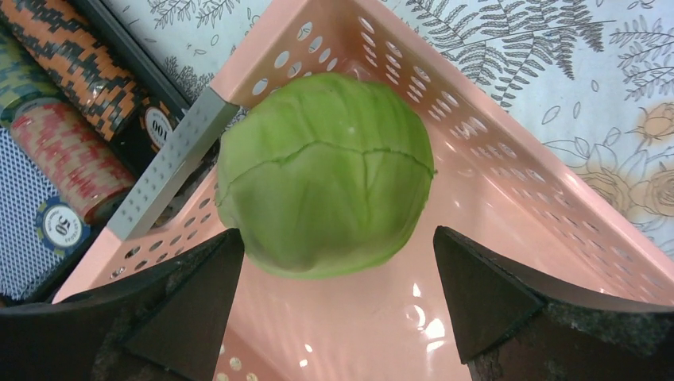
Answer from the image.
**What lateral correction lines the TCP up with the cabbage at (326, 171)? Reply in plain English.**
0.004 m to the left to line up with the cabbage at (326, 171).

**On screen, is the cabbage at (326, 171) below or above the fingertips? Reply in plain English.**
The cabbage at (326, 171) appears above the fingertips in the shot.

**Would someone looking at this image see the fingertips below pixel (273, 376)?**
No.

